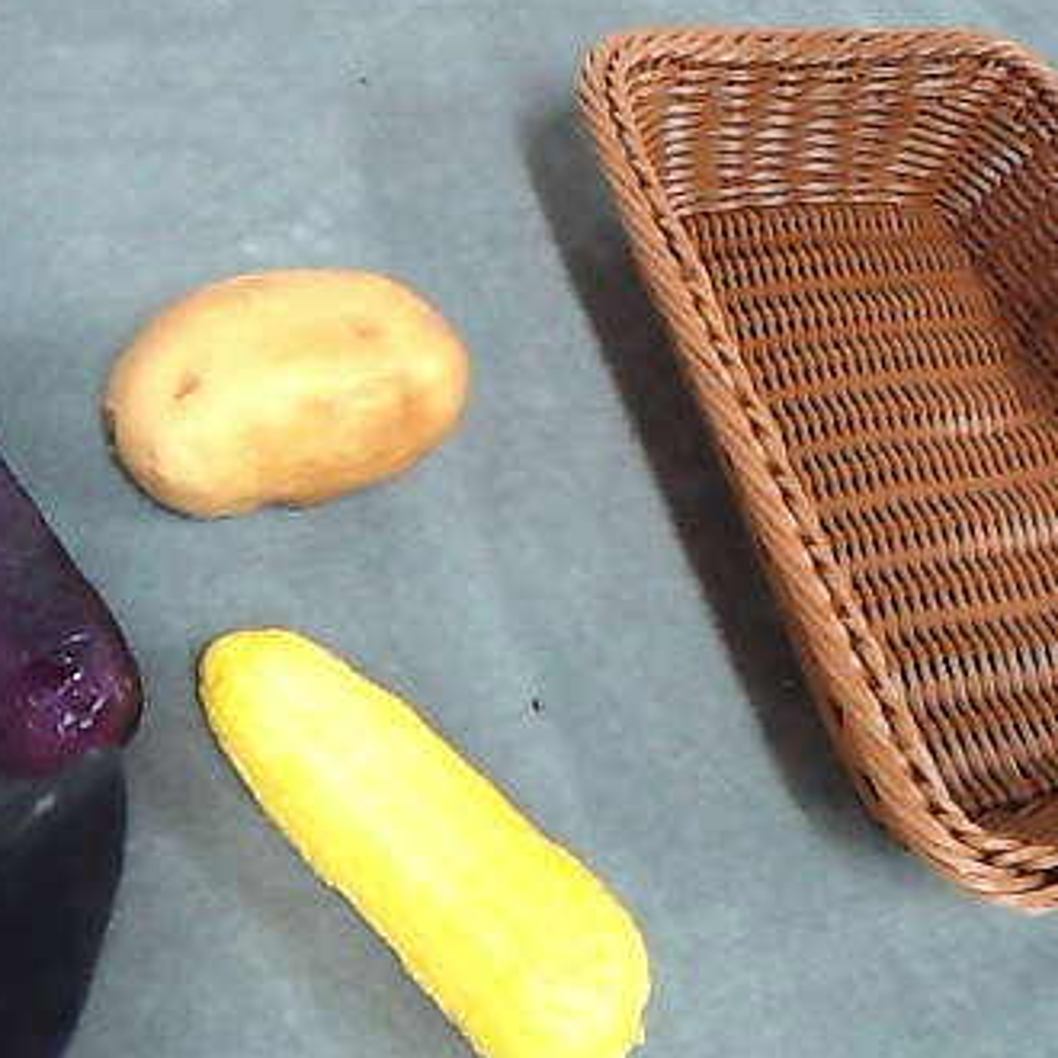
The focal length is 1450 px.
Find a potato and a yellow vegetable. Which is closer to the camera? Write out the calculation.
Potato: pixel (293, 386), depth ≈ 36.6 cm
Yellow vegetable: pixel (492, 915), depth ≈ 31.6 cm
Depths: 31.6 < 36.6
Answer: yellow vegetable
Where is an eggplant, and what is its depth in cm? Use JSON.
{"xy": [14, 642], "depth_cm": 31.9}
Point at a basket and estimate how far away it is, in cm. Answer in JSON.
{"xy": [892, 232], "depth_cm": 53.9}
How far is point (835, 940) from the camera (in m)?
0.38
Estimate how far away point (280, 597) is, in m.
0.39
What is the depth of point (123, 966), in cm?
32.7
